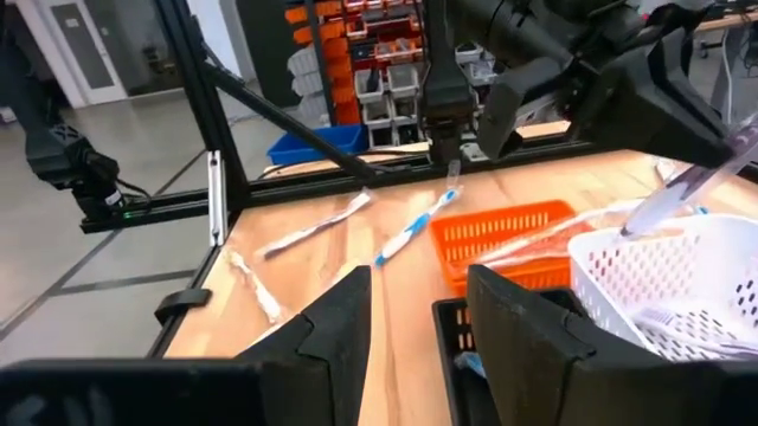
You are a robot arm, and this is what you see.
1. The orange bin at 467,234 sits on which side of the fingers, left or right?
From what I can see, right.
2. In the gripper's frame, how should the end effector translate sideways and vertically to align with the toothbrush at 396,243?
The alignment correction needed for the toothbrush at 396,243 in gripper coordinates is 0.3 inches right and 5.7 inches down.
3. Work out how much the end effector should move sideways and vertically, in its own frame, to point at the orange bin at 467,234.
It's 3.3 inches right and 4.5 inches down in the gripper's frame.
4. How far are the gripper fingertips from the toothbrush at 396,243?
14.5 inches in a straight line.
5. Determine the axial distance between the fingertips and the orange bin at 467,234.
11.6 inches or so.
